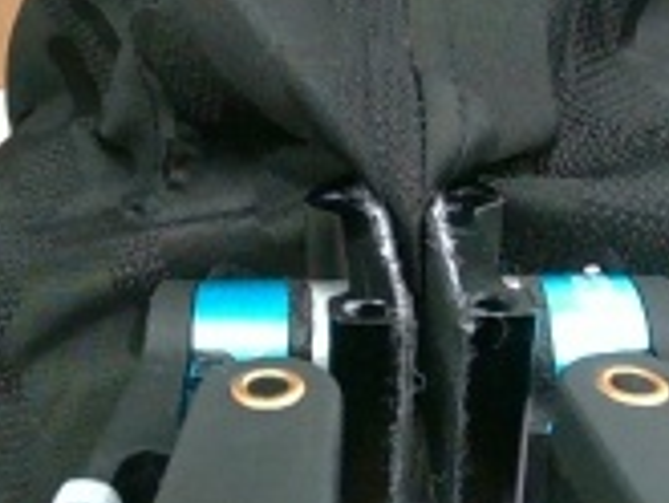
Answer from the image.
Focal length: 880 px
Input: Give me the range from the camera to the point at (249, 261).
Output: 4.4 inches
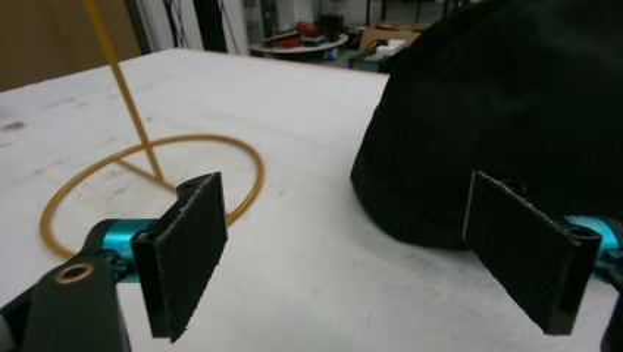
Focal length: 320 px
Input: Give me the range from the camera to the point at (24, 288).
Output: 6.8 inches
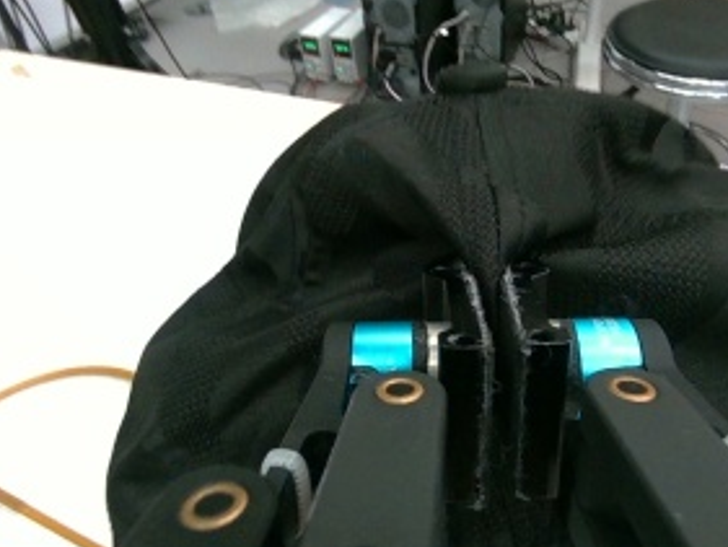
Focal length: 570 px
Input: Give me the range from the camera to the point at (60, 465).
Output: 11.7 inches
